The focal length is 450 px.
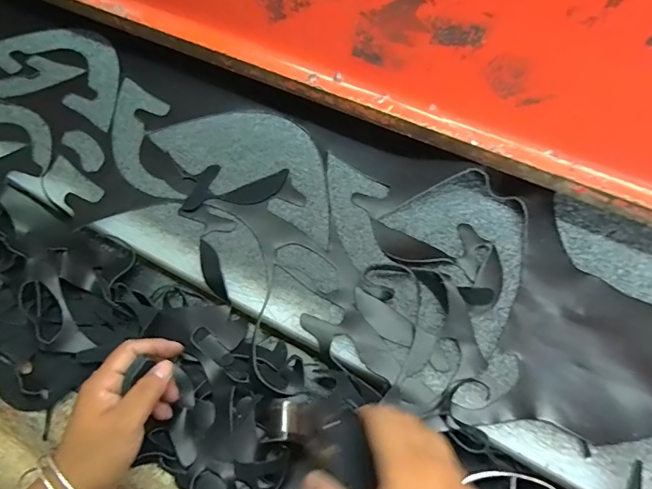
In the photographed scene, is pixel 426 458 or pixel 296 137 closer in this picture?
pixel 426 458

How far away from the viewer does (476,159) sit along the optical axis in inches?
18.45

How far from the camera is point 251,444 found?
410 millimetres

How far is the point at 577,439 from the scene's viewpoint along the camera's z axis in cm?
40.9

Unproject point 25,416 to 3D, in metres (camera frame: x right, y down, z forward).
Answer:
(-0.281, 0.160, 0.413)

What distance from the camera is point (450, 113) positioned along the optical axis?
46.3 centimetres

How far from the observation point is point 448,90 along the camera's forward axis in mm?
439

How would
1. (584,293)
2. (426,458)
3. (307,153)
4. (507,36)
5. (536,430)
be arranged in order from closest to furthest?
1. (426,458)
2. (507,36)
3. (536,430)
4. (584,293)
5. (307,153)

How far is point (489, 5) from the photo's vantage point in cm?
35.5

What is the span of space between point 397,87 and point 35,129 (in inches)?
17.04

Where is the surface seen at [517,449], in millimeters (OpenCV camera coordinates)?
(164, 176, 405)

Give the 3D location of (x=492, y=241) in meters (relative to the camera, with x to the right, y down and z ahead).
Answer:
(0.177, -0.004, 0.489)

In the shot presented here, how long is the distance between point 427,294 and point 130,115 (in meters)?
0.419

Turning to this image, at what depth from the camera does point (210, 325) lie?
17.91 inches

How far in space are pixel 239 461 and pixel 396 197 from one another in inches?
12.13

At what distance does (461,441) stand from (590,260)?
234mm

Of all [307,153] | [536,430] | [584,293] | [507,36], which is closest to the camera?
[507,36]

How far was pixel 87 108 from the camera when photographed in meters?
0.542

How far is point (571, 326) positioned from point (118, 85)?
0.598 metres

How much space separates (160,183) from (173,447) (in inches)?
11.01

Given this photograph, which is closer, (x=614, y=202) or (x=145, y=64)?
(x=614, y=202)

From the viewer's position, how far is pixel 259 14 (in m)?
0.462

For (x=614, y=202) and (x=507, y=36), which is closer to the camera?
(x=507, y=36)
